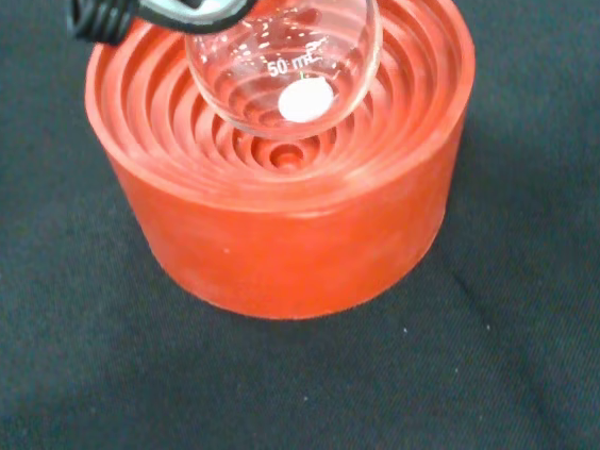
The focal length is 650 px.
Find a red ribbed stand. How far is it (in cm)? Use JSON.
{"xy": [269, 229], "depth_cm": 13.9}
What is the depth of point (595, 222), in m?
0.18
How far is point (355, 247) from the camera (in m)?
0.15
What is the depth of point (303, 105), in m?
0.15
